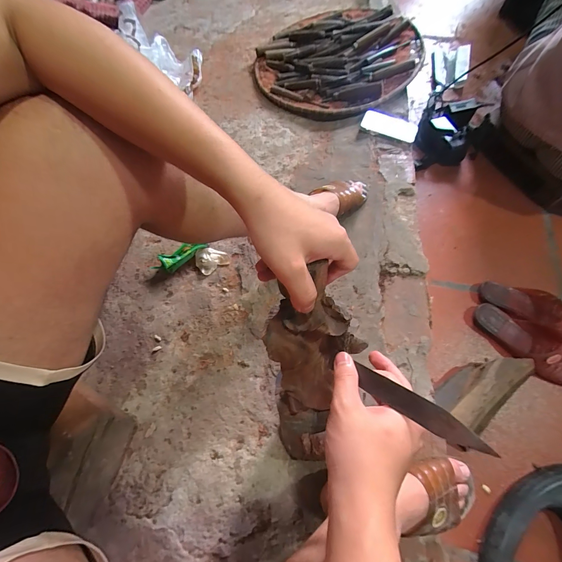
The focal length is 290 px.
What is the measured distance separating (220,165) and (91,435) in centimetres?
48.8

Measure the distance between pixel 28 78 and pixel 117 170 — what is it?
8.5cm

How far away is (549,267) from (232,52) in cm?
112.6

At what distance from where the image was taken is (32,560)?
24.9cm

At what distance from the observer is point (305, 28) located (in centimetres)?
93.6

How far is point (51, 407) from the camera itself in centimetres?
39.1

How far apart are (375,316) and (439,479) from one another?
272 mm

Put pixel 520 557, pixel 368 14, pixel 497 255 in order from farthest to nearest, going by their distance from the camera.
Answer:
pixel 368 14
pixel 497 255
pixel 520 557

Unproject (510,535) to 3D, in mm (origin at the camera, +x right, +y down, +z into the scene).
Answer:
(380, 423, 482)

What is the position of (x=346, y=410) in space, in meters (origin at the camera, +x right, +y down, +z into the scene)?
(0.052, 0.103, 0.227)

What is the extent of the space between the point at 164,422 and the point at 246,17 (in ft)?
4.351

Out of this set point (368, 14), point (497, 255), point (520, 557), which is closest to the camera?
point (520, 557)

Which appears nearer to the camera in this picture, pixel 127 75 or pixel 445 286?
pixel 127 75

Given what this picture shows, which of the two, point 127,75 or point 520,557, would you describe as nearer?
point 127,75

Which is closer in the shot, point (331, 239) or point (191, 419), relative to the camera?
point (331, 239)

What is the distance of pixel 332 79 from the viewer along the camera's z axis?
815mm

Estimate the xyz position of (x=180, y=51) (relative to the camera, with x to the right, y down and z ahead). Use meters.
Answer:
(-0.347, -0.789, 0.973)

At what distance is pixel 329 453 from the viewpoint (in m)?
0.217

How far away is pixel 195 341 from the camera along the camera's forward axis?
590 mm

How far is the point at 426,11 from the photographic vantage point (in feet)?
3.489

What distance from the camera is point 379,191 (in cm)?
68.3

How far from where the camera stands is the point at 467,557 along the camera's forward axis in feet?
1.622

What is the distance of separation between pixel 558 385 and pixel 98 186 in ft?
2.797
